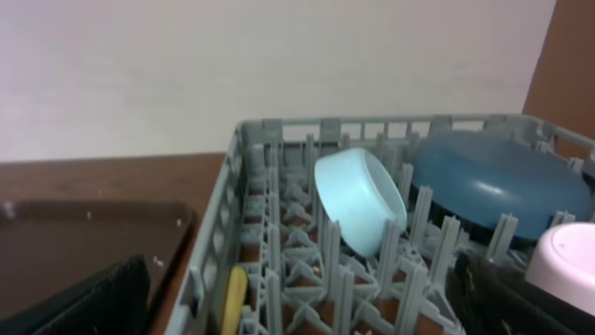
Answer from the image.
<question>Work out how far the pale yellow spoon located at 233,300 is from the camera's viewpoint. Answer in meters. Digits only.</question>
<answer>0.272</answer>
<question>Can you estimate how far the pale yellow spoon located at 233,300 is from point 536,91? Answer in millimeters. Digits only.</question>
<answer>680</answer>
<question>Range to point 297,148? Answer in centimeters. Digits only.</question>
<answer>52.3</answer>
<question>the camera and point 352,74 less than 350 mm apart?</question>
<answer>no</answer>
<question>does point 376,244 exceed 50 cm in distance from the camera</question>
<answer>no</answer>
